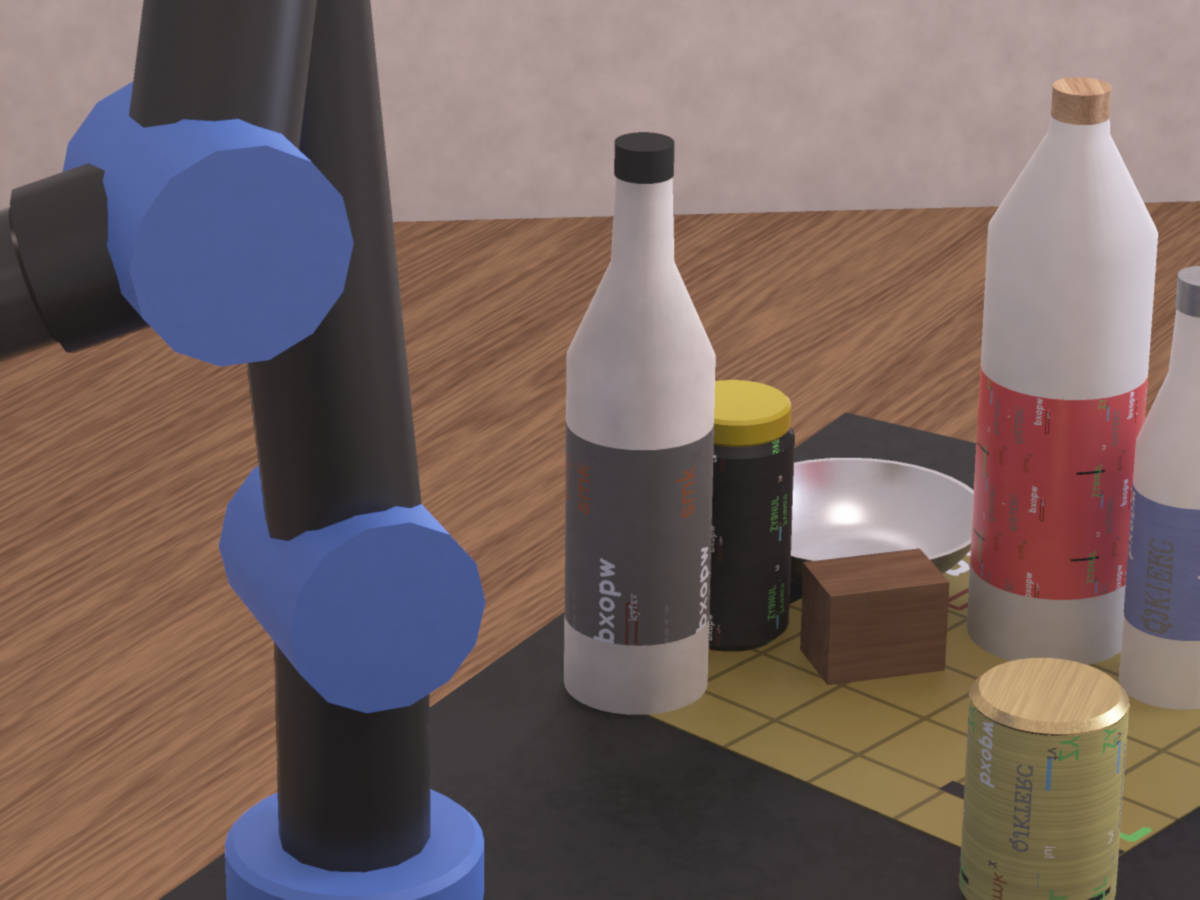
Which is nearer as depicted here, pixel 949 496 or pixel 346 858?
pixel 346 858

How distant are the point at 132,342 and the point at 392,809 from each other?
2797mm

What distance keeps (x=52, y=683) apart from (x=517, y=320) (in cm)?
105.1

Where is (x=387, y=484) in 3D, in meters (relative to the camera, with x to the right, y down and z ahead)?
(-0.094, 0.015, 1.727)

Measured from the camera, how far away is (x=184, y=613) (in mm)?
3876

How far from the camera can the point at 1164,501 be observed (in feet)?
6.530

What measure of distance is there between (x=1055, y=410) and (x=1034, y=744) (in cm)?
28.5

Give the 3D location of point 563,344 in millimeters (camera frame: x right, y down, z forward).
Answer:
(-43, -123, 4545)

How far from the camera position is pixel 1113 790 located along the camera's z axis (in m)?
1.805

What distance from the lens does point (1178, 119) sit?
497.6 centimetres

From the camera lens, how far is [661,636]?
2004 mm

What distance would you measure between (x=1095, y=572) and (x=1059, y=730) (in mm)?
292

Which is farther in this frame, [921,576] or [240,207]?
[921,576]

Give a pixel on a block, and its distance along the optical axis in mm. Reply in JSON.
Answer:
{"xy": [874, 616], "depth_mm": 2045}

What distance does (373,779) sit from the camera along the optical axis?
5.842 feet

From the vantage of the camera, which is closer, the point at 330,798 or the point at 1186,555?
the point at 330,798

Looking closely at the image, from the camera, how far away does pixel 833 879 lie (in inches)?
73.48

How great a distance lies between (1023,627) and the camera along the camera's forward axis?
6.792ft
